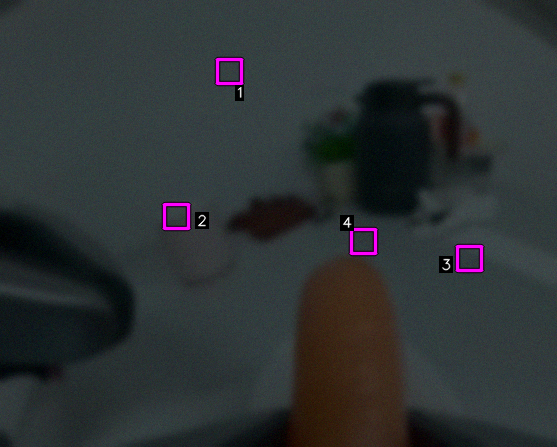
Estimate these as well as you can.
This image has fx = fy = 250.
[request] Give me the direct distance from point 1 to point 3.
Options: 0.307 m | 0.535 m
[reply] 0.535 m
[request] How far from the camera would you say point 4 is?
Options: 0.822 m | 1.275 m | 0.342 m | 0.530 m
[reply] 0.342 m
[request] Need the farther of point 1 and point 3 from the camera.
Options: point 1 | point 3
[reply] point 1
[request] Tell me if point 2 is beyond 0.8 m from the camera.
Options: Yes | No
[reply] No
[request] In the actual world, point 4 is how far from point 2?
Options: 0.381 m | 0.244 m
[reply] 0.244 m
